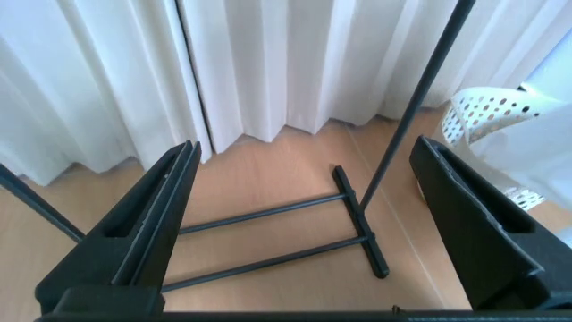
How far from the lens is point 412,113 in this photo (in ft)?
1.95

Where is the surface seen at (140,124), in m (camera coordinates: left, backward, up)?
(0.434, -0.888, 0.106)

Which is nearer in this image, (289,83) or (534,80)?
(289,83)

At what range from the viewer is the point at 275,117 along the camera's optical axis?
3.517 feet

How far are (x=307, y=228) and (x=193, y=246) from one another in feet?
1.20

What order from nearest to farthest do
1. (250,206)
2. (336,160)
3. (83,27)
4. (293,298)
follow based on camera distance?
1. (83,27)
2. (293,298)
3. (250,206)
4. (336,160)

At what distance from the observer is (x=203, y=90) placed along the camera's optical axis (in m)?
0.84

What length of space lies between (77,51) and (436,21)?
40.21 inches

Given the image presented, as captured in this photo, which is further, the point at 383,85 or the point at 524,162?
the point at 383,85

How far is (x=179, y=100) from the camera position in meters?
0.86

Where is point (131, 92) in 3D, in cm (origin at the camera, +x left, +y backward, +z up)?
(42.0, -80.8, 18.6)

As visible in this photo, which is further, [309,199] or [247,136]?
[247,136]

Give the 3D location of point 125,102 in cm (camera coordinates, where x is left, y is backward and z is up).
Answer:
(43.7, -80.8, 15.9)

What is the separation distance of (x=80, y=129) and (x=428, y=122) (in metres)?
1.31

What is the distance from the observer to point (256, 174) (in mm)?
1077

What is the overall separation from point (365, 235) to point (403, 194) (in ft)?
0.81

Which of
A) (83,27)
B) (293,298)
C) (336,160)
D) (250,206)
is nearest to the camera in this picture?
(83,27)

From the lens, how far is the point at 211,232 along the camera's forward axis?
0.94 meters

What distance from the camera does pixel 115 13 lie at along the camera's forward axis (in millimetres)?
668

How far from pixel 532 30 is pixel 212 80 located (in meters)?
1.16

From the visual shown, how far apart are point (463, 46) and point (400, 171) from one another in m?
0.50

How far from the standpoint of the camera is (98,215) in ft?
3.12

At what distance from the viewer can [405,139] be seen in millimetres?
1211
